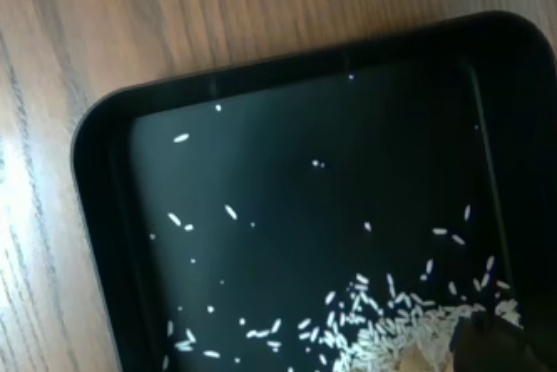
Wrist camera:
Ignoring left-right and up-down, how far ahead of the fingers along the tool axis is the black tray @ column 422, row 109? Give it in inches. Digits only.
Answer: 6.2
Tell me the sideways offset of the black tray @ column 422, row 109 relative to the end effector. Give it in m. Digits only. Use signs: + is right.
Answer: +0.092
